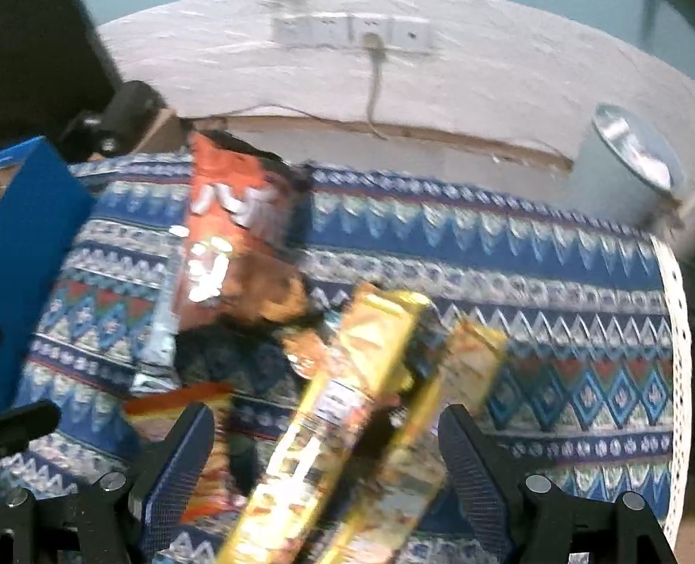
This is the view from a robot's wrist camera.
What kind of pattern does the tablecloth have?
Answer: It has rows of geometric shapes such as diamonds, zigzags and triangles in bands across a blue background.
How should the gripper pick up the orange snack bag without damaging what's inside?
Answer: Gently, without squeezing hard.
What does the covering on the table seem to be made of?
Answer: Woven or printed fabric.
Next: the point at column 543, row 72 or the yellow packs at column 335, row 454, which is closer to the camera?
Answer: the yellow packs at column 335, row 454
In terms of depth, which comes first from the camera: the point at column 248, row 160 or the point at column 293, row 533?
Answer: the point at column 293, row 533
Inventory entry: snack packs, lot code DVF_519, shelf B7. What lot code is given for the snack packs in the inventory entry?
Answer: The lot code for the snack packs is DVF_519.
